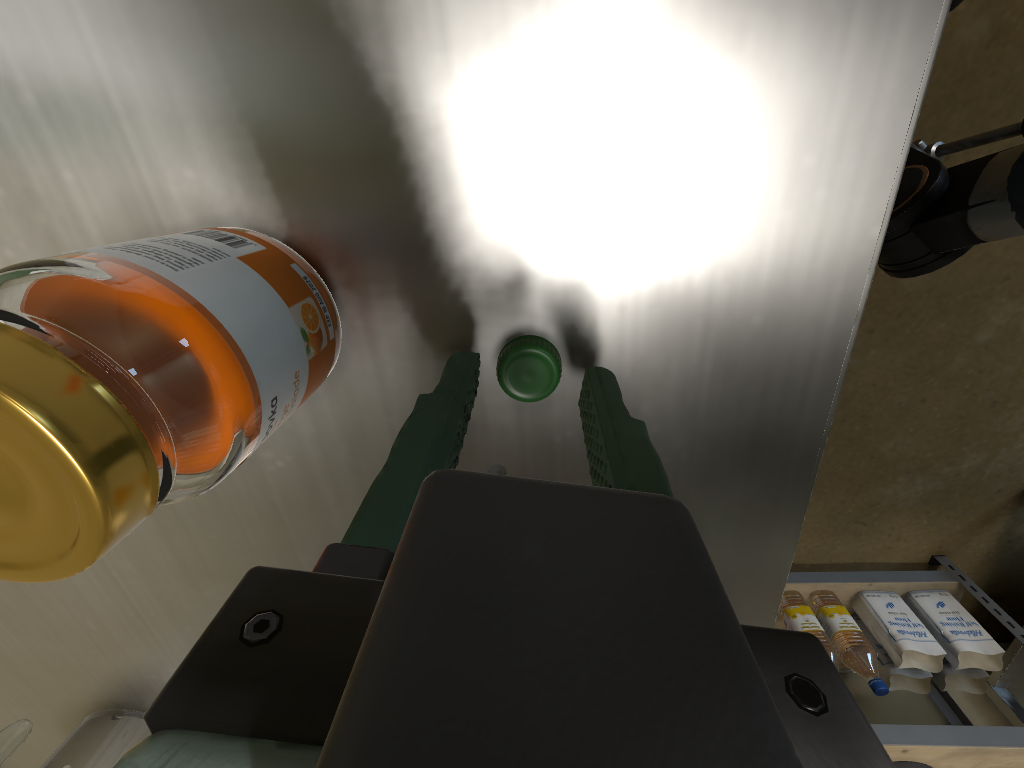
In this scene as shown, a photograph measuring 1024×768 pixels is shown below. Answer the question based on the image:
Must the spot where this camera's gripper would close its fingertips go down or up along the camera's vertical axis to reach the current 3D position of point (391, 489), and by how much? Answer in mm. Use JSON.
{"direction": "down", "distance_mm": 24}

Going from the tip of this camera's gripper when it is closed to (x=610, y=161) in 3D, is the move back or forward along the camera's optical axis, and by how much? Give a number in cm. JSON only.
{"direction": "back", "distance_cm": 2.1}

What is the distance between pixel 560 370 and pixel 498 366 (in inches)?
0.98

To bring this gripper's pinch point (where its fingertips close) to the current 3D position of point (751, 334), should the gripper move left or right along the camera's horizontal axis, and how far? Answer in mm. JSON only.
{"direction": "right", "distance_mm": 88}

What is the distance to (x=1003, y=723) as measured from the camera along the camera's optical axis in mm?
1357

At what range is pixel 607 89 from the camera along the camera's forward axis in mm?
139

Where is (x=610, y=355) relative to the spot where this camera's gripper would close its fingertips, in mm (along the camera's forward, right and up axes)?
(11, 34, 10)

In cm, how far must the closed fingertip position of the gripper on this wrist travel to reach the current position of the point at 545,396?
1.3

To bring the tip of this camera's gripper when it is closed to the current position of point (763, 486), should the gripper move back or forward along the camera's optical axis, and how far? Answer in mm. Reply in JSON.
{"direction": "forward", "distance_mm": 36}

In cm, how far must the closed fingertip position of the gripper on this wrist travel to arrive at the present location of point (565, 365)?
2.1

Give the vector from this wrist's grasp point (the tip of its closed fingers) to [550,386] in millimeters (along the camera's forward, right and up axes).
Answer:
(6, 8, -3)

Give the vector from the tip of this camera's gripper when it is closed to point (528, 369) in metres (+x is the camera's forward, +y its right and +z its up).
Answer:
(0.004, -0.001, 0.004)

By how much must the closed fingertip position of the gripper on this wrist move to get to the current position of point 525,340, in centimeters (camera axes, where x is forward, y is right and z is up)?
(0.4, -0.2, 1.5)

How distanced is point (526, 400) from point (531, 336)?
2.6 cm

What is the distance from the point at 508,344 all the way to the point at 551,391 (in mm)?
26

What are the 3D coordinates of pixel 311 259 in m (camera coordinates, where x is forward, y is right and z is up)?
(0.168, -0.078, 0.048)

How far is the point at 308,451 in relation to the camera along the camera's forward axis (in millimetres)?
210

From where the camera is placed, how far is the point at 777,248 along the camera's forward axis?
0.157 meters

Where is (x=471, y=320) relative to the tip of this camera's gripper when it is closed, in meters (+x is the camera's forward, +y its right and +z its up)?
(0.007, -0.024, 0.024)

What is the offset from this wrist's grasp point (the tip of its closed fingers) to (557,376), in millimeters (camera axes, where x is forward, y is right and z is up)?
(4, 11, 1)
